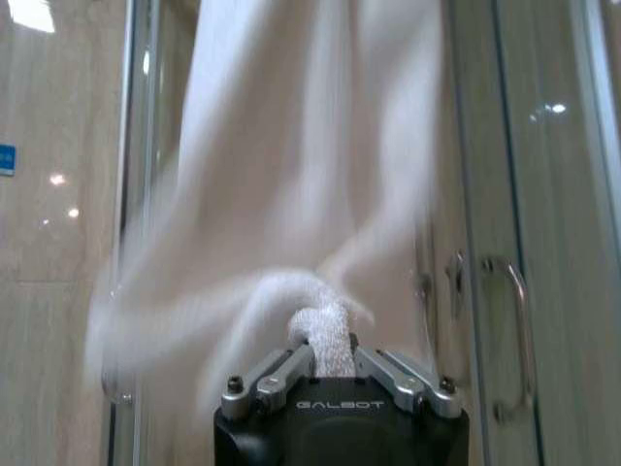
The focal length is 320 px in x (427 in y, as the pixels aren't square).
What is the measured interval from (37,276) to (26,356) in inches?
5.38

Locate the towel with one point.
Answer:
[291, 175]

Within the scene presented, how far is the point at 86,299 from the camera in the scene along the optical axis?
0.760 metres

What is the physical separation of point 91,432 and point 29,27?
755mm

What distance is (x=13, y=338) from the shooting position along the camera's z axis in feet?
2.339

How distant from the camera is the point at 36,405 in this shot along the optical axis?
0.713m

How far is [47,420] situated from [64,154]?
470 millimetres

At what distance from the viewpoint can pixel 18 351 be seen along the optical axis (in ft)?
2.342

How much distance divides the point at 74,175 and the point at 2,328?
29.7 centimetres

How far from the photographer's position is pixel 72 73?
80.3cm

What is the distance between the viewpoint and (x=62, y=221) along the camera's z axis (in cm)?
76.5

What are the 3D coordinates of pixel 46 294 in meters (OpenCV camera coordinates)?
(-0.632, 0.099, 0.738)

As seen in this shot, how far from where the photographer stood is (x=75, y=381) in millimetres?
736

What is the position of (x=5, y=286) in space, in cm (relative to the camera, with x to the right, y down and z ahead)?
(-70.5, 8.2, 71.8)

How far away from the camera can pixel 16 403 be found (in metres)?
0.704
